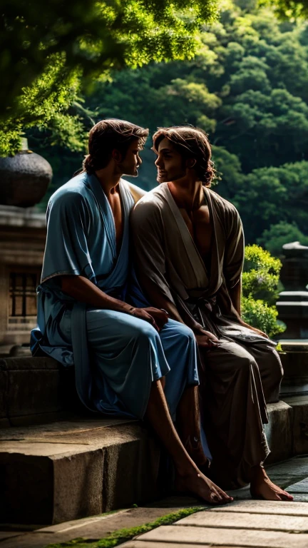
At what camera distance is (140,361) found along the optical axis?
4.71 metres

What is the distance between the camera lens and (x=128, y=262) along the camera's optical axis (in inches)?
210

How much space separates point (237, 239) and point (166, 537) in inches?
97.1

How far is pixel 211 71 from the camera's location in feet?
108

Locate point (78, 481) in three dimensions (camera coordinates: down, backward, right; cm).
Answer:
(84, -407, -31)

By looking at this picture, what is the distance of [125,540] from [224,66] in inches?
1252

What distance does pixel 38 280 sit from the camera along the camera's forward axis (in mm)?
13586

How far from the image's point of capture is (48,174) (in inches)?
488

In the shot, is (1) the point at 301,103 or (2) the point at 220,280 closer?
(2) the point at 220,280

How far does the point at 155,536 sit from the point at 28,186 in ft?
30.3

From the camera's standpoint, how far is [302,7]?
7.12m

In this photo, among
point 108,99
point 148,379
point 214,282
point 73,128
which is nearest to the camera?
point 148,379

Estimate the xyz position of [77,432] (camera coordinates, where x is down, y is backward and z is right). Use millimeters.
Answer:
(709, -4477, -343)

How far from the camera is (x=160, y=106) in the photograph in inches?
1206

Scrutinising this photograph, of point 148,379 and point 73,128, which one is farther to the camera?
point 73,128

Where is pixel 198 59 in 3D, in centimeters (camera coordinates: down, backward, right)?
(-694, -3241, 144)

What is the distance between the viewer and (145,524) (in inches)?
151

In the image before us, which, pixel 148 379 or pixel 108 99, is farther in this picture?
pixel 108 99

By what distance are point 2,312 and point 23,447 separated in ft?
30.0

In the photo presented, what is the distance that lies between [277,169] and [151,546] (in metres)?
30.0

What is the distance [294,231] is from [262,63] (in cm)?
649

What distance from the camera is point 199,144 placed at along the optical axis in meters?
5.48

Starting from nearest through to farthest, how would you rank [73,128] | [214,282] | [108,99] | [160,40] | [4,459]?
[4,459]
[214,282]
[160,40]
[73,128]
[108,99]
